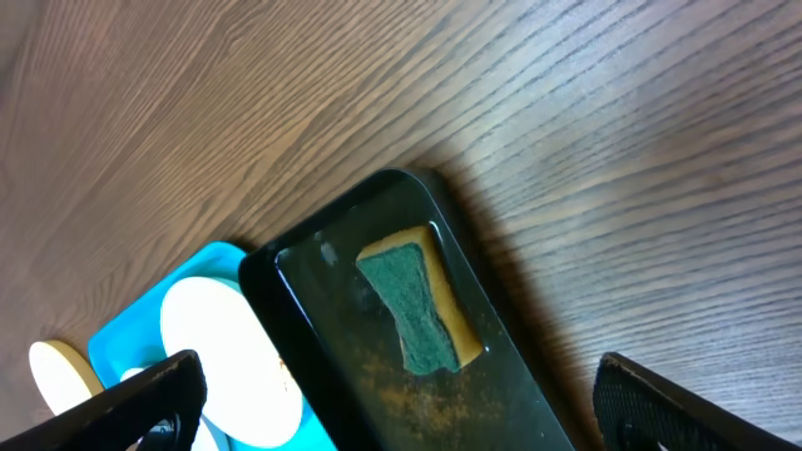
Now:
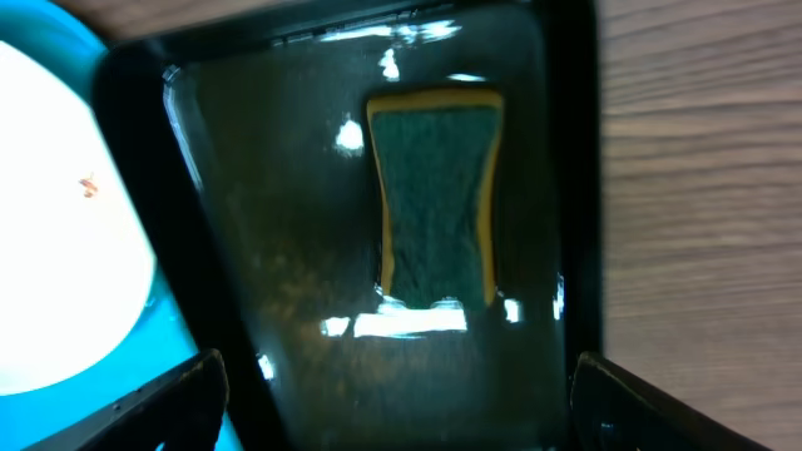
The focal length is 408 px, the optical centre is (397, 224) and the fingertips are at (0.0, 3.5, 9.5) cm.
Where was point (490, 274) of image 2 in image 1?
[464, 339]
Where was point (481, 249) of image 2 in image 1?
[446, 326]
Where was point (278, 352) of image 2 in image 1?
[374, 412]
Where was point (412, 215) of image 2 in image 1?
[397, 313]
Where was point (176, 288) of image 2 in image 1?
[304, 380]
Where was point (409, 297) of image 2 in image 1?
[414, 365]
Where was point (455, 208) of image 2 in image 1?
[418, 305]
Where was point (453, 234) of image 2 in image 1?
[425, 320]
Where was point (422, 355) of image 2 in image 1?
[461, 404]
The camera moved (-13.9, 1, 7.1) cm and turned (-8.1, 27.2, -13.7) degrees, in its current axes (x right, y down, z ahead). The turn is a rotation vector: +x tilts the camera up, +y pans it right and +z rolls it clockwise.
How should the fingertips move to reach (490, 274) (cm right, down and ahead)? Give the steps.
In image 1: (464, 339)
Lens distortion: small
Without the rotation = (464, 339) rotated by (8.1, -27.2, 13.7) degrees = (244, 271)
Shift in x = 244 − 490 = -246 px
Pixels from centre = 244 − 397 = -153 px
Depth = (focal length × move right − pixels from centre × move ahead) / shift = (408 × (-13.9) − (-153) × 7.1) / (-246) = (-5671.2 − (-1086.3)) / (-246) = -4584.9 / (-246) = 18.6 cm
Right of the camera = (x − centre x) × depth / focal length = (490 − 397) × 18.6 / 408 = 4.2 cm
Down from the camera = (y − centre y) × depth / focal length = (274 − 224) × 18.6 / 408 = 2.3 cm
From the fingertips = (right, down, depth) − fingertips = (4.2, 2.3, 18.6) − (0.0, 3.5, 9.5) = (4.2, -1.2, 9.1) cm
Between the fingers? no
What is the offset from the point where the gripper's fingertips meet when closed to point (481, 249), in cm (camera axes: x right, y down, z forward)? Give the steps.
In image 1: (446, 326)
Lens distortion: small
Without the rotation = (446, 326) rotated by (8.1, -27.2, 13.7) degrees = (228, 256)
Shift in x = 228 − 481 = -253 px
Pixels from centre = 228 − 397 = -169 px
Depth = (focal length × move right − pixels from centre × move ahead) / shift = (408 × (-13.9) − (-169) × 7.1) / (-253) = (-5671.2 − (-1199.9)) / (-253) = -4471.3 / (-253) = 17.7 cm
Right of the camera = (x − centre x) × depth / focal length = (481 − 397) × 17.7 / 408 = 3.6 cm
Down from the camera = (y − centre y) × depth / focal length = (249 − 224) × 17.7 / 408 = 1.1 cm
From the fingertips = (right, down, depth) − fingertips = (3.6, 1.1, 17.7) − (0.0, 3.5, 9.5) = (3.6, -2.4, 8.2) cm
Between the fingers? no
